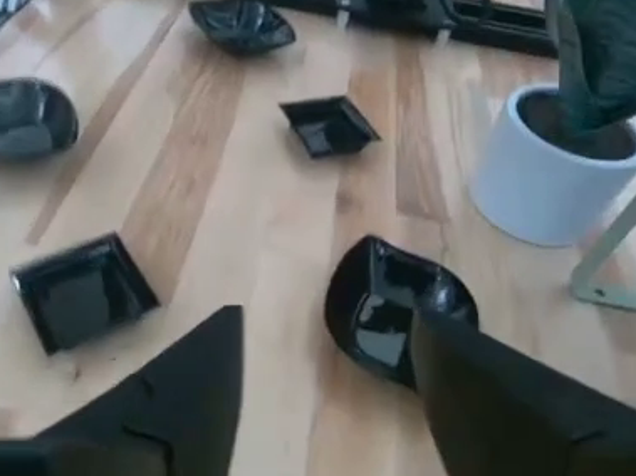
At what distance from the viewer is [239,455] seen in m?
0.26

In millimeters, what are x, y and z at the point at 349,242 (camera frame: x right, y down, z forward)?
(20, 3, 366)

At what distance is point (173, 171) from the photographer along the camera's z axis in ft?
1.25

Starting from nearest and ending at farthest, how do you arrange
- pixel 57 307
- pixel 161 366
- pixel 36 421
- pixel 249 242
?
pixel 161 366 → pixel 36 421 → pixel 57 307 → pixel 249 242

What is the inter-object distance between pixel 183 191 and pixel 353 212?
119 millimetres

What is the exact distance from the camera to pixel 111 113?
1.368 feet

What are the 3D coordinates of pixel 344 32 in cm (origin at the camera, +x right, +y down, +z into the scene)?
(2.7, -21.5, 57.4)

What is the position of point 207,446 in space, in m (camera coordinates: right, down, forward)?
(-0.016, 0.029, 0.075)

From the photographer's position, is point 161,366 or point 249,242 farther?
point 249,242

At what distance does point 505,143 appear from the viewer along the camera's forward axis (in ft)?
1.23

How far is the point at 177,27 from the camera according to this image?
525 mm

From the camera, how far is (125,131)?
0.40m

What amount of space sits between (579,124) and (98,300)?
31.1 centimetres

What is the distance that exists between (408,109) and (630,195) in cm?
19.1

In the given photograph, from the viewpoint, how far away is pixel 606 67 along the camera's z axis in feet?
1.04

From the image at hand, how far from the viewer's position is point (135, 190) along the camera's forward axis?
364 mm

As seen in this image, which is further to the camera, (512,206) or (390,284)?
(512,206)

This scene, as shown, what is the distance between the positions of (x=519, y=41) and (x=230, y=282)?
44.6 cm

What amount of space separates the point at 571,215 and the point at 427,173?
0.352ft

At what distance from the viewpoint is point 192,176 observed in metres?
0.38

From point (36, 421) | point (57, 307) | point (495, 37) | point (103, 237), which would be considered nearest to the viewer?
point (36, 421)

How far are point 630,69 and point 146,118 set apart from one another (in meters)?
0.32

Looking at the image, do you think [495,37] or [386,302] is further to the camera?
[495,37]
